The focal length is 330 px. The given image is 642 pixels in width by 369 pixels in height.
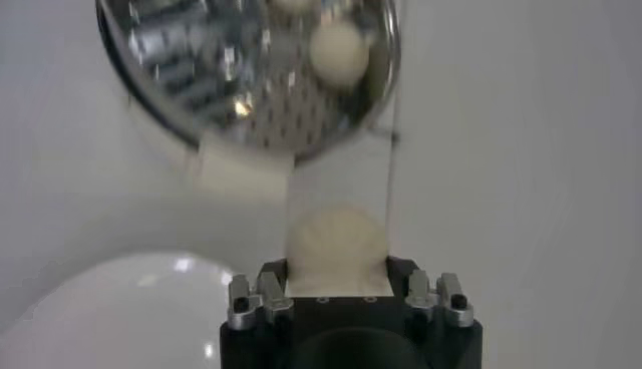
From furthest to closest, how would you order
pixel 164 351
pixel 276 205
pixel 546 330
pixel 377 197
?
pixel 546 330
pixel 377 197
pixel 276 205
pixel 164 351

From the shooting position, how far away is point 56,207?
1.244 feet

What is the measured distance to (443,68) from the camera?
0.612 metres

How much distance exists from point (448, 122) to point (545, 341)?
51.5cm

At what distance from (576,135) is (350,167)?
1.792 ft

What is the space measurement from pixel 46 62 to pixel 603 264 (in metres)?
1.085

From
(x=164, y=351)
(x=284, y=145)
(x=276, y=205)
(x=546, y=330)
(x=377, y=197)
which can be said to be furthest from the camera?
(x=546, y=330)

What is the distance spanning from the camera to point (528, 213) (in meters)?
0.699

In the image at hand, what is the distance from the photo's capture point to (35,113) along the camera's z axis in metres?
0.380

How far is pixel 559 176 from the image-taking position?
71.7cm

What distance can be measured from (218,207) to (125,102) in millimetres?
180

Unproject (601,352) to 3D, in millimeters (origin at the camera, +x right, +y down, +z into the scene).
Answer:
(622, 362, 733)

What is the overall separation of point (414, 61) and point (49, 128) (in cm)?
58.5

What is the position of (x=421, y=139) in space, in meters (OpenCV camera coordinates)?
(0.179, -0.093, 0.603)

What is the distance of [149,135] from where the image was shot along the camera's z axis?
0.436 metres

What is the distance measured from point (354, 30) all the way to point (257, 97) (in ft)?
0.448

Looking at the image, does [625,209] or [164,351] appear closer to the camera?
[164,351]

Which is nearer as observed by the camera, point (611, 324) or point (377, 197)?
point (377, 197)

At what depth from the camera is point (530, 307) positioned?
2.264 ft

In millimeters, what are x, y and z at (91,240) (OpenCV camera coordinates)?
(-277, 59, 391)

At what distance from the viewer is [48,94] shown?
0.389 meters

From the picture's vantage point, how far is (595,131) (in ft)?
2.454

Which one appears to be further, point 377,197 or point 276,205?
point 377,197
